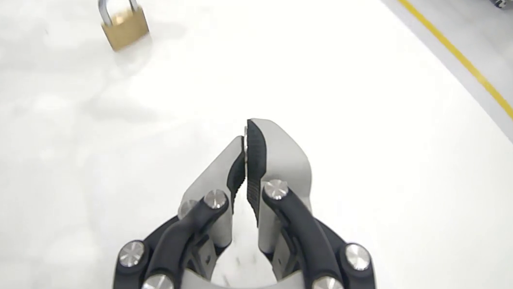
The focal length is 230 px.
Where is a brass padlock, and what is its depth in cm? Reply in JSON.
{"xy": [126, 27], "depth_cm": 23.7}
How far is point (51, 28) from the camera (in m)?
0.259
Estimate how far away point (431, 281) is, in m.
0.183
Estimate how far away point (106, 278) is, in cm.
16.1
